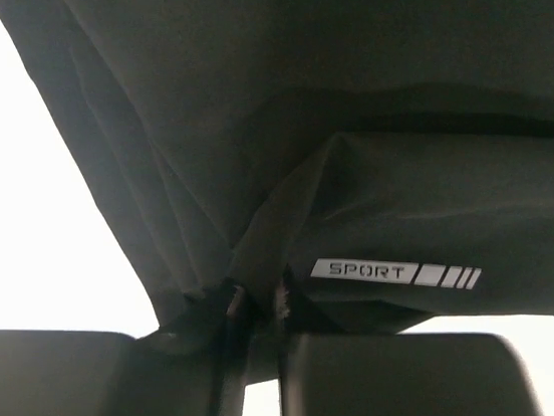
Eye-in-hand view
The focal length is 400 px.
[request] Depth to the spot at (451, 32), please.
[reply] I'd say 4.5 inches.
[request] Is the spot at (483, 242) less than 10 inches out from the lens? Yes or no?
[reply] yes
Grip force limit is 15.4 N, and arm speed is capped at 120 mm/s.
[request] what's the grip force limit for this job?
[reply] 15.4 N
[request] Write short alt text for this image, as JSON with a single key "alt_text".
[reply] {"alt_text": "Dark fabric with a light SPORT logo, bunched up near two dark gripper fingers against a bright white background"}
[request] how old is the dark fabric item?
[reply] Can't tell its age from a photo.
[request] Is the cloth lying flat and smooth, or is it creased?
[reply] It's creased, with visible folds.
